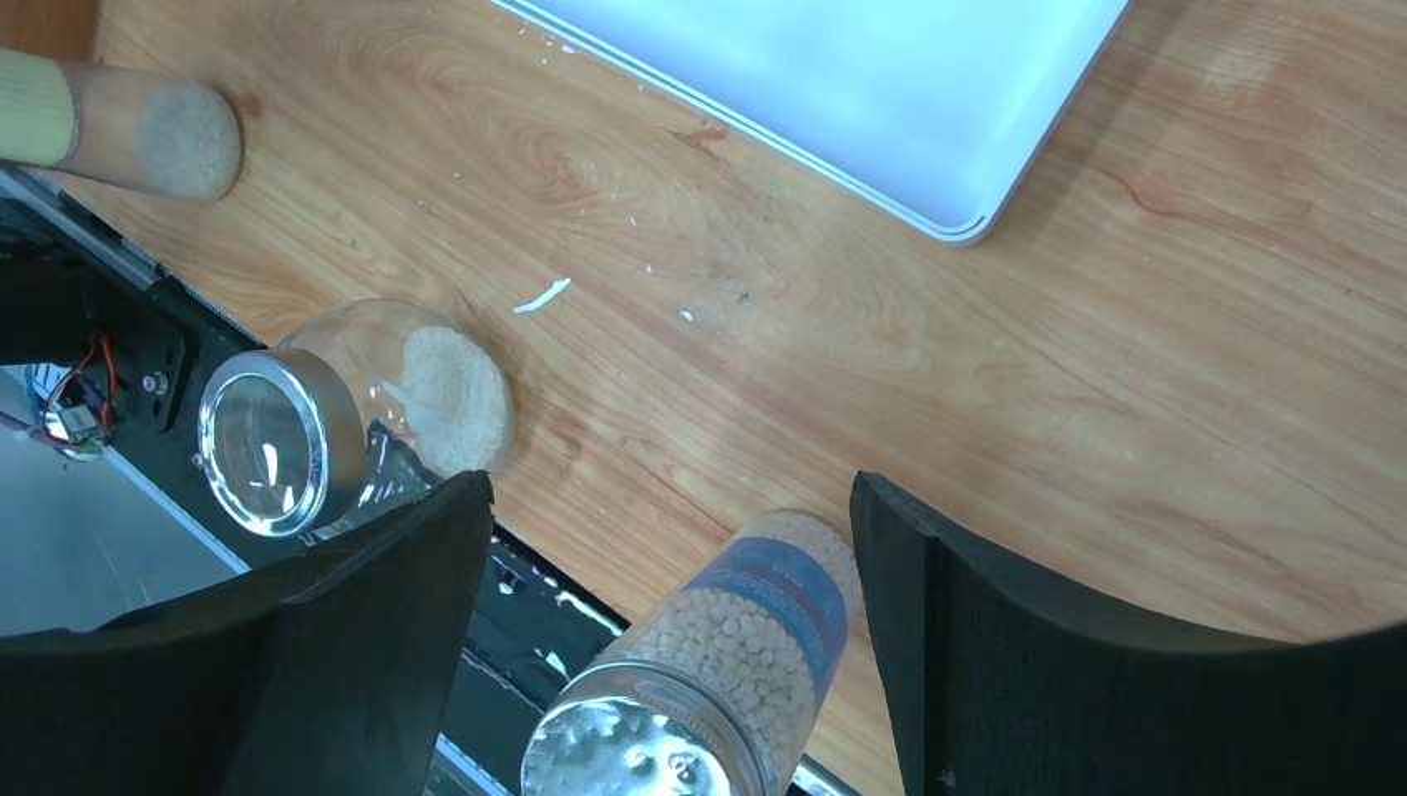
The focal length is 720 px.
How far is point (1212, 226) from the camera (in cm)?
22.6
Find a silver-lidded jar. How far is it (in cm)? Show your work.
Position in the image: (637, 737)
Edges: (536, 728), (744, 728)
Apparent size = 744 - 536 = 208 px
Actual size ≈ 4.8 cm
Distance = focal length * actual size / apparent size = 720 * 4.8 / 208 = 16.6 cm
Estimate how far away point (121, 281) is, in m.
0.43
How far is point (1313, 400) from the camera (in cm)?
22.2
